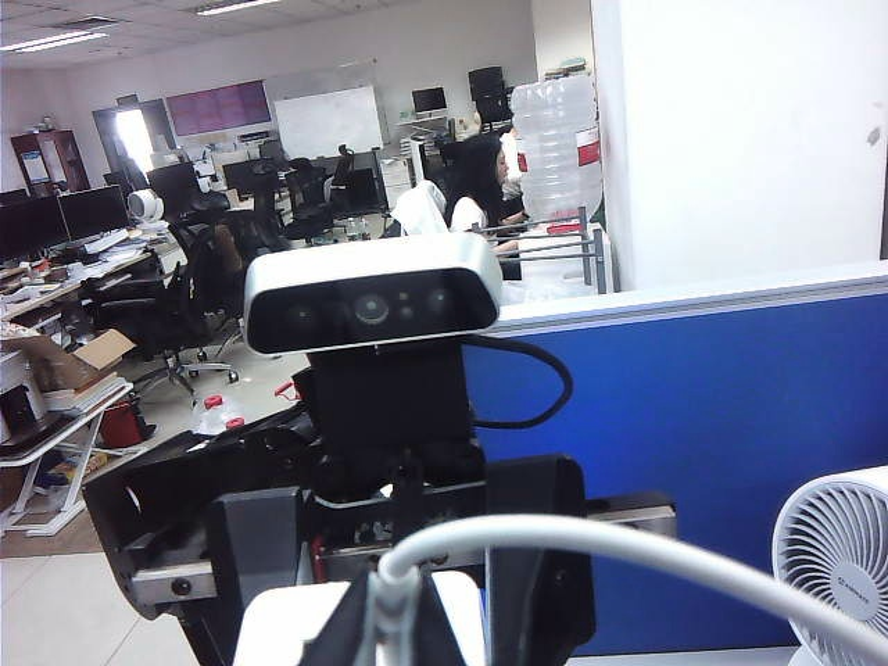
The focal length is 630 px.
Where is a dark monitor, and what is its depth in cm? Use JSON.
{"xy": [93, 211], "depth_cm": 386.3}
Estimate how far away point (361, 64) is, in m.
5.988
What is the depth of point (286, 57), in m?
5.953
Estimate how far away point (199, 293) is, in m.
3.486
